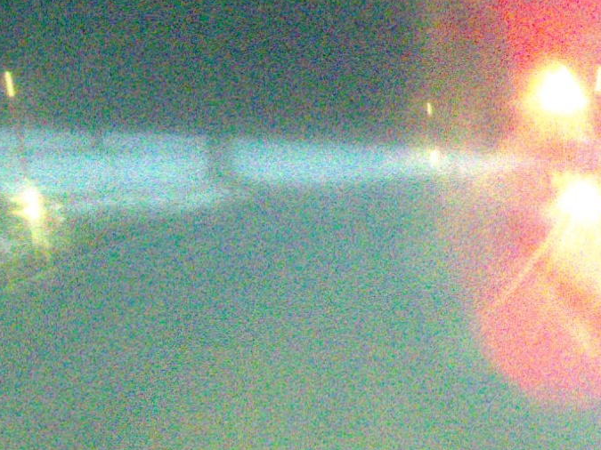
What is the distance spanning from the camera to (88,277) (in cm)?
3796

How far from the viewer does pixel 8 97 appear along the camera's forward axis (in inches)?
1491

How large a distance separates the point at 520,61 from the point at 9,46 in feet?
66.6

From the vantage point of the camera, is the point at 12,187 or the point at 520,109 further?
the point at 520,109

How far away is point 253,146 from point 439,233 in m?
20.6

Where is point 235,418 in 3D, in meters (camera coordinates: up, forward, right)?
(-0.97, 15.39, -0.32)

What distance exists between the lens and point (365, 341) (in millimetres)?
19870

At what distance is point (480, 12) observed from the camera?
56.4m

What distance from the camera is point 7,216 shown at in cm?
3798

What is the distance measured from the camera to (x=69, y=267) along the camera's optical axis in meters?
38.1

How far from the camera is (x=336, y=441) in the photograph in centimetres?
1402

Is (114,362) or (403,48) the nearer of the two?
(114,362)

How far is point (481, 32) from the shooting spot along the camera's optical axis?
5648cm

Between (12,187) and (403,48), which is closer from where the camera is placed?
(12,187)

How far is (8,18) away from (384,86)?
19655mm

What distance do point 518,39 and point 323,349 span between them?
37885 millimetres

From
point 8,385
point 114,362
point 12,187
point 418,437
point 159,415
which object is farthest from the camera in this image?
point 12,187

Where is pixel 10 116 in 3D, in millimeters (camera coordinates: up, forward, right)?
(1329, 37881, -3584)

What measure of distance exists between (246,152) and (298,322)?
2150 inches

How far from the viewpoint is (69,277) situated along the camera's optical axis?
125 feet

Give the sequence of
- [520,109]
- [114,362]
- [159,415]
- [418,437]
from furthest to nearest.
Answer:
[520,109]
[114,362]
[159,415]
[418,437]

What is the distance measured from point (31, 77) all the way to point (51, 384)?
2080cm

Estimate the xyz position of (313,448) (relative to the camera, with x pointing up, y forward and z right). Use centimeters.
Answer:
(-101, 1385, 6)
